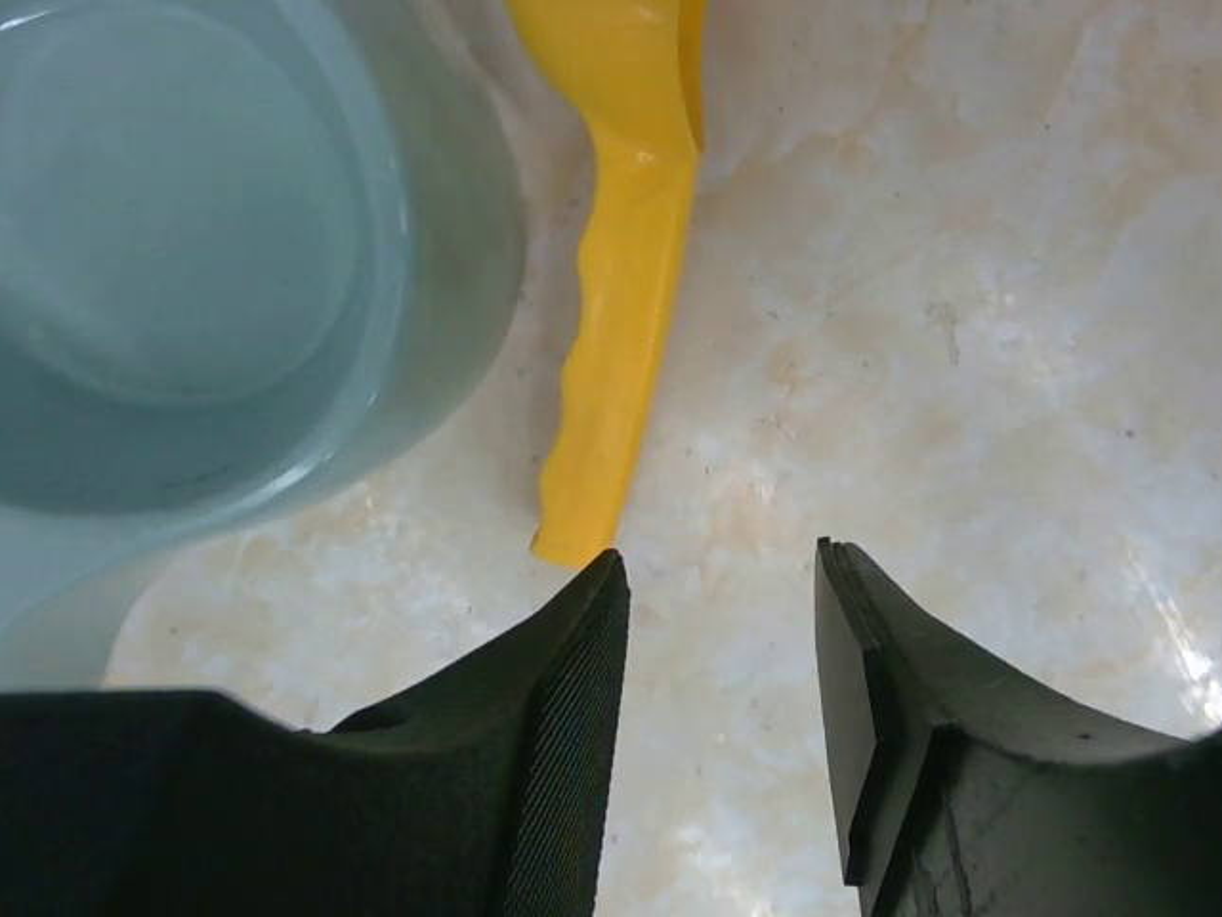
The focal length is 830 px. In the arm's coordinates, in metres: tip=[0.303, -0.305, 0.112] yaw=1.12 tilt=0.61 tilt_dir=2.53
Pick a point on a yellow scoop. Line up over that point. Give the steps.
Yellow scoop: pixel (611, 46)
Spot straight below the gripper: (692, 441)
Gap right in the picture ≈ -0.019 m
Gap up in the picture ≈ 0.092 m
Picture right, in the arm's axes = (cos(yaw), sin(yaw)) = (cos(1.12), sin(1.12)) = (0.436, 0.900)
Picture up, in the arm's axes = (-sin(yaw), cos(yaw)) = (-0.900, 0.436)
Move = gap right × picture right + gap up × picture up = -0.019 × (0.436, 0.900) + 0.092 × (-0.900, 0.436) = (-0.091, 0.023) m
New position = tip + move = (0.303, -0.305) + (-0.091, 0.023) = (0.212, -0.282) m
Length of the move = √((-0.091)² + 0.023²) = 0.094 m
Already lined up (within 0.02 m)? 0.094 ≥ 0.02, so no
